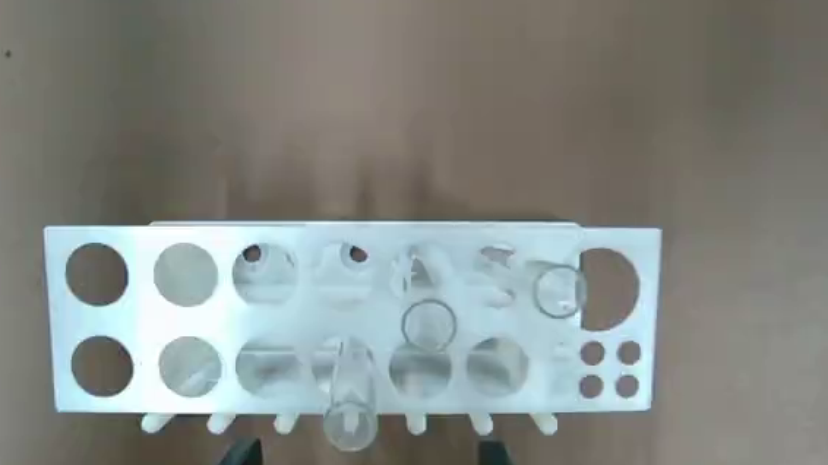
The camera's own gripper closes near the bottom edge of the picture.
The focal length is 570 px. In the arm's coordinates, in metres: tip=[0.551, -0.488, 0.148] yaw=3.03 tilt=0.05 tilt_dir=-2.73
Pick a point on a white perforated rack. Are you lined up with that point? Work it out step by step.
White perforated rack: at (284, 319)
Going straight down, the gripper lands at: (373, 446)
Gap right in the picture ~ -0.033 m
Gap up in the picture ~ 0.032 m
Picture right, in the arm's axes = (cos(yaw), sin(yaw)) = (cos(3.03), sin(3.03)) = (-0.994, 0.111)
Picture up, in the arm's axes = (-sin(yaw), cos(yaw)) = (-0.111, -0.994)
Move = gap right * picture right + gap up * picture up = -0.033 * (-0.994, 0.111) + 0.032 * (-0.111, -0.994) = (0.029, -0.035) m
New position = tip + move = (0.551, -0.488) + (0.029, -0.035) = (0.580, -0.523) m
Distance to move = sqrt(0.029**2 + (-0.035)**2) = 0.045 m
Lined up (within 0.02 m)? 0.045 >= 0.02, so no
